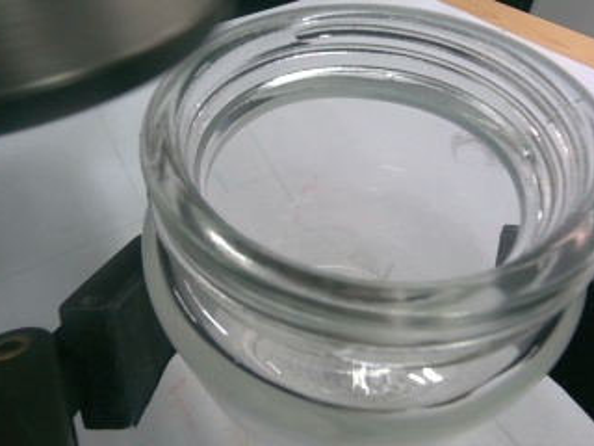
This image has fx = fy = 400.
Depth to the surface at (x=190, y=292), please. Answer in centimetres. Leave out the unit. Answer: 7.7
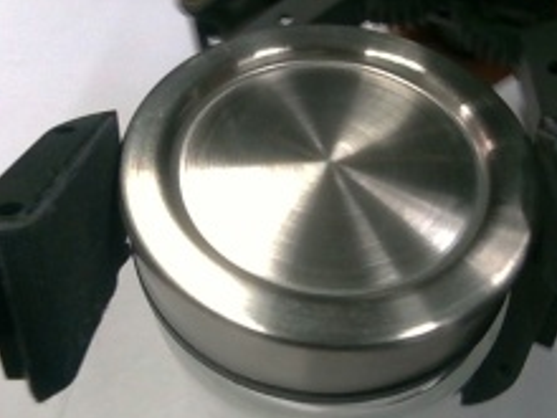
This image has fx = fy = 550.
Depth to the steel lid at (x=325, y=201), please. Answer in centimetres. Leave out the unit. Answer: 9.0
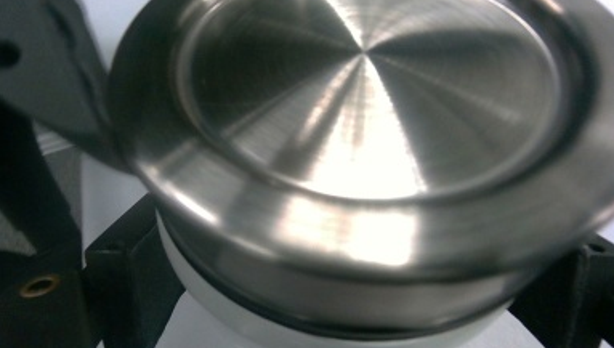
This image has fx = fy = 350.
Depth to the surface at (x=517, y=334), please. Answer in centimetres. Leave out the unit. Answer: 16.3
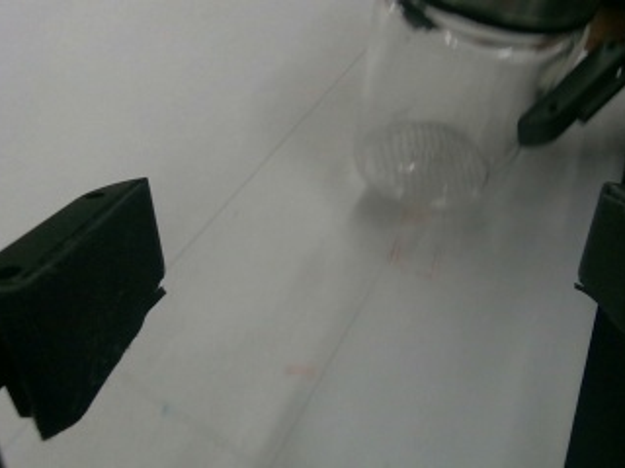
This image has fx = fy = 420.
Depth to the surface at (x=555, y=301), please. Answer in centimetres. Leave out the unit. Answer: 21.2
